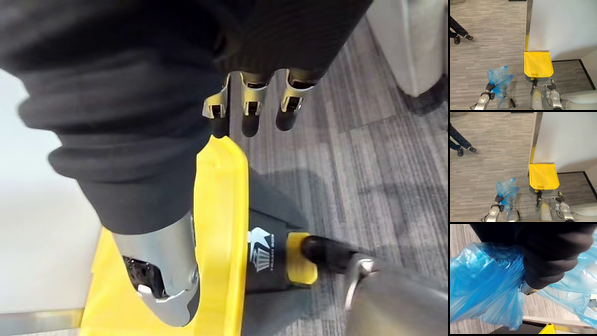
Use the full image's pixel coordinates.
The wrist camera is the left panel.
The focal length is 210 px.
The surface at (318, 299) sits 0.528 meters from the camera.
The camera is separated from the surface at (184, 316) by 0.087 meters.
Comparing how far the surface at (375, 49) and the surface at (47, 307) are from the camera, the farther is the surface at (375, 49).
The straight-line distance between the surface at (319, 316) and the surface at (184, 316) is 0.576 meters.
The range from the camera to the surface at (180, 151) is 0.059 meters.
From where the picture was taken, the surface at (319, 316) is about 0.515 meters away.
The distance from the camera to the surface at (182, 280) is 0.080 meters.
